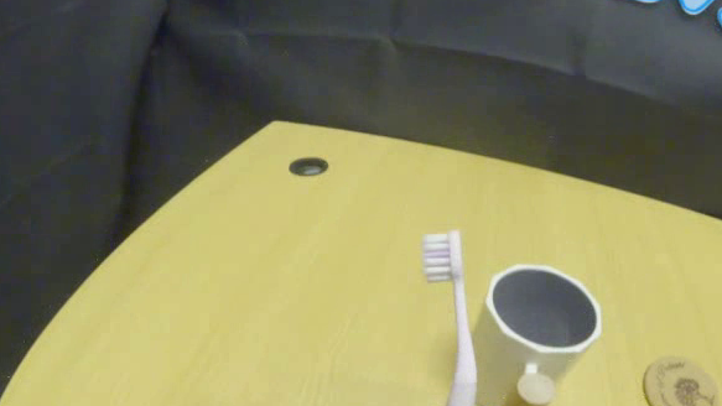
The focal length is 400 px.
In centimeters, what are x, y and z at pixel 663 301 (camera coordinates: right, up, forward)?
(33.6, -11.9, 33.7)

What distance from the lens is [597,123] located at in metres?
0.547

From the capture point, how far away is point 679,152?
19.87 inches

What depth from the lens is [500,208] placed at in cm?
49.8

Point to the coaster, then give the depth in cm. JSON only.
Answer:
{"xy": [681, 393], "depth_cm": 22.8}

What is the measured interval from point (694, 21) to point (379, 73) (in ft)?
1.770

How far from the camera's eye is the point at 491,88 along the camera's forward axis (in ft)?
1.953

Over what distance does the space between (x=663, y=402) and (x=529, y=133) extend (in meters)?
0.505

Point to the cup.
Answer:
(536, 337)

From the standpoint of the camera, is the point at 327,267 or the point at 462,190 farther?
the point at 462,190

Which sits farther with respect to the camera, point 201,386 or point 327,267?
point 327,267

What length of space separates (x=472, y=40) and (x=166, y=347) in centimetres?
61.3

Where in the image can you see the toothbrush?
(460,343)

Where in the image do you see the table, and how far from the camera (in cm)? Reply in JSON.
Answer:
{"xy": [212, 393], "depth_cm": 26.4}

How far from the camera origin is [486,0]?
1.727 feet

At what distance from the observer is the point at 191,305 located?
1.138 ft

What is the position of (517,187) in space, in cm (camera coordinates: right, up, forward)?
(22.9, 3.0, 55.4)

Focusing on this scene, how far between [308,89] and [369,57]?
13.7 centimetres

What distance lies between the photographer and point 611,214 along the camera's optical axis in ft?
1.634

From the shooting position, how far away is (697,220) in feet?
1.647

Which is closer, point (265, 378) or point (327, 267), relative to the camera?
point (265, 378)
